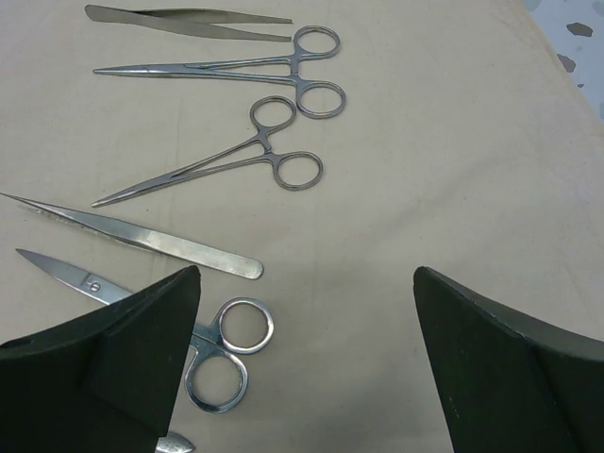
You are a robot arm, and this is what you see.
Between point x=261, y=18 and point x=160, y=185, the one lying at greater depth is point x=261, y=18.
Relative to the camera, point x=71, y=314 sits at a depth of 178 mm.
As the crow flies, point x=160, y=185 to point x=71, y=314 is 79 mm.
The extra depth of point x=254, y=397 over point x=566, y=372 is 107 mm.
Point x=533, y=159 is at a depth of 228 mm.
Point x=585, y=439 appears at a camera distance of 61 mm.
